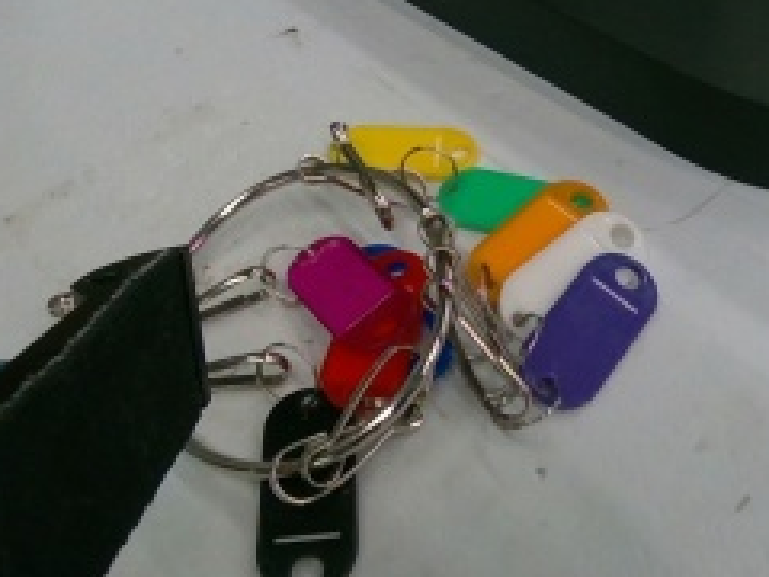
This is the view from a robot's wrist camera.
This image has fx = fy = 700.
The magenta tag @ column 357, row 299: how wide (centimetres)?
1.8 cm
I'm curious how wide the purple tag @ column 600, row 312 is. [centimetres]
2.1 cm
Which is closer to where the photo was taken from, the yellow tag @ column 437, row 149 or the magenta tag @ column 357, row 299?
The magenta tag
what's the real distance the purple tag @ column 600, row 312 to the yellow tag @ column 437, row 149
[centimetres]
7.8 cm
